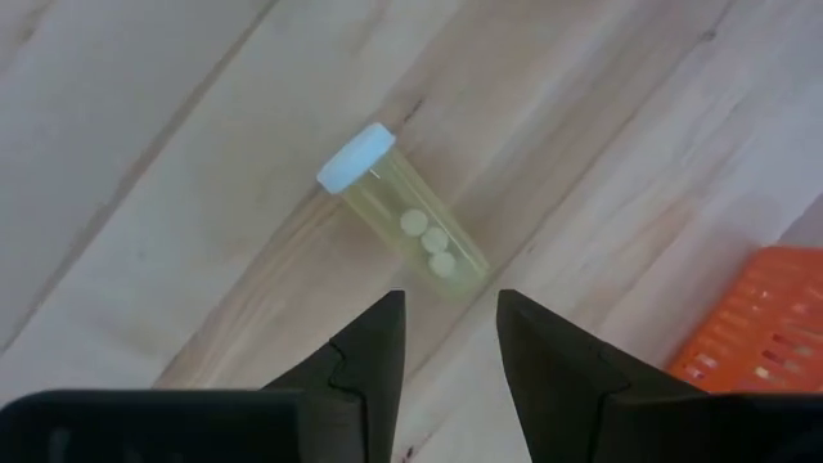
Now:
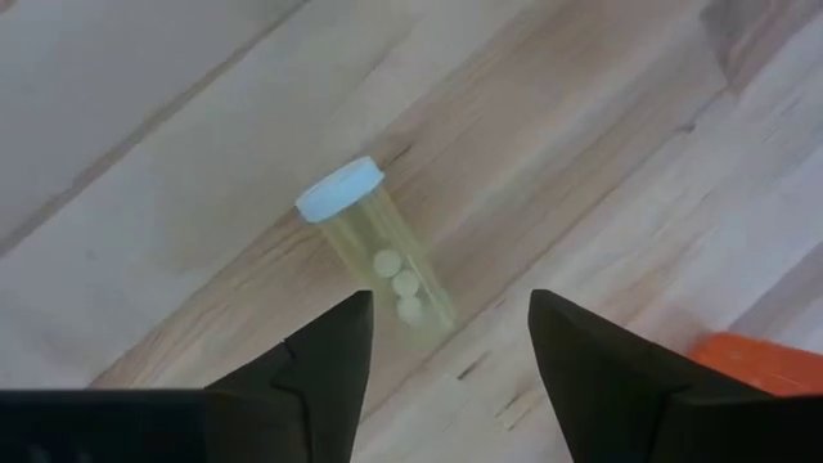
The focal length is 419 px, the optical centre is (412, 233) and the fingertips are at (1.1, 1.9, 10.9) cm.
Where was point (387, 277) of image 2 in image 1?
[416, 236]
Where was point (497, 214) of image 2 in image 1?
[516, 158]
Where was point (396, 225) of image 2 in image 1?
[417, 186]
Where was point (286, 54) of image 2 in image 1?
[285, 31]
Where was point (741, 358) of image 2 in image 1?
[797, 269]
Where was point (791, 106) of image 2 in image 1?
out of view
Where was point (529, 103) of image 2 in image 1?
[533, 39]
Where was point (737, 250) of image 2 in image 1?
[781, 156]
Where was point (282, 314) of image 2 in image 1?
[323, 284]
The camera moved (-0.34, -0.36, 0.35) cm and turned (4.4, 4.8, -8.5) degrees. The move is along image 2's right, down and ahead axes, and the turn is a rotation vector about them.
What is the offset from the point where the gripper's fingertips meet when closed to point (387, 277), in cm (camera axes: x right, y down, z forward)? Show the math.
Match in image 1: (416, 236)
Lens distortion: small, but there's too little parallax to triangulate reliably
Depth by eye: about 14.9 cm
Right of the camera = (x - centre x) * depth / focal length = (387 - 412) * 14.9 / 419 = -0.9 cm
Down from the camera = (y - centre y) * depth / focal length = (277 - 233) * 14.9 / 419 = 1.6 cm
From the fingertips = (right, down, depth) - fingertips = (-0.9, 1.6, 14.9) - (1.1, 1.9, 10.9) = (-2.0, -0.3, 4.0) cm
Between the fingers? no
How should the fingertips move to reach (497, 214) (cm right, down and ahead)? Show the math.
Match in image 1: (516, 158)
Lens distortion: small
Without the rotation = (516, 158) rotated by (-4.4, -4.8, 8.5) degrees = (486, 205)
Shift in x = 486 - 497 = -11 px
Pixels from centre = 486 - 412 = 74 px
Depth = (focal length * move right - pixels from centre * move ahead) / shift = (419 * (-0.34) - 74 * 0.35) / (-11) = (-142.46 - 25.9) / (-11) = -168.36 / (-11) = 15.3 cm
Right of the camera = (x - centre x) * depth / focal length = (497 - 412) * 15.3 / 419 = 3.1 cm
Down from the camera = (y - centre y) * depth / focal length = (214 - 233) * 15.3 / 419 = -0.7 cm
From the fingertips = (right, down, depth) - fingertips = (3.1, -0.7, 15.3) - (1.1, 1.9, 10.9) = (2.0, -2.6, 4.4) cm
Between the fingers? no
